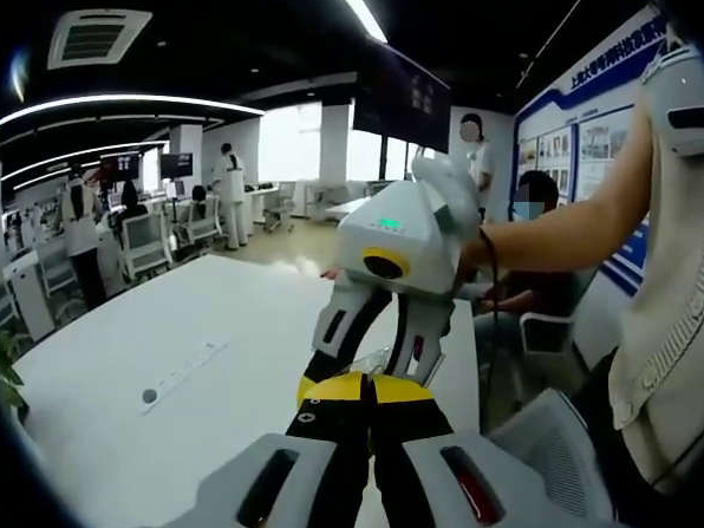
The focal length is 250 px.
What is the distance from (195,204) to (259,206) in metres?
1.963

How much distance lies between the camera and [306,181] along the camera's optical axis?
479.1cm

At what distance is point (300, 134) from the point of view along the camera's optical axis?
4.746 metres

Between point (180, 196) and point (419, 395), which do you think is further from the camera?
point (180, 196)

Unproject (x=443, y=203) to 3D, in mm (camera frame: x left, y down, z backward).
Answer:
(-49, -33, -126)

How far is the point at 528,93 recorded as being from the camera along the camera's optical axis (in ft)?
7.762

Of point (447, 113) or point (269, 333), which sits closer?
point (269, 333)

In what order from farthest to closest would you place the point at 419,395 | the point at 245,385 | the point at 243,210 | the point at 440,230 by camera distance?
the point at 243,210 → the point at 245,385 → the point at 440,230 → the point at 419,395

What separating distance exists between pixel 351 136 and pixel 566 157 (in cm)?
387.3

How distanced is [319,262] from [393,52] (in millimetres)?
2644

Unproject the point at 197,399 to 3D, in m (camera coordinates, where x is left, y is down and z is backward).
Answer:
(0.303, 0.264, -0.365)

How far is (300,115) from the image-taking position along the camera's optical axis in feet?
15.157

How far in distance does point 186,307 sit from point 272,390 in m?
0.456

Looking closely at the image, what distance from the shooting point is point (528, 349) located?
3.133 feet

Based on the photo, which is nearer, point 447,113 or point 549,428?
point 549,428

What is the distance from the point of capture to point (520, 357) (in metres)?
1.008

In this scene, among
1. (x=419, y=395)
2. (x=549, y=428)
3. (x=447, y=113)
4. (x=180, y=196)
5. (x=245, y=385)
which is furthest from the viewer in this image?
(x=180, y=196)

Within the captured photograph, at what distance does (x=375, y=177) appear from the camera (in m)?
4.608

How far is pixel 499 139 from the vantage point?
3.429 meters

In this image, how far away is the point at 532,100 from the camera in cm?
231.4

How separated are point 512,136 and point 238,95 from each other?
525.7 centimetres

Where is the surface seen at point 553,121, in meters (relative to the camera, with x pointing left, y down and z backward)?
(-2.302, -1.648, -1.813)

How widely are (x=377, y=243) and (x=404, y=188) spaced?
0.037 meters
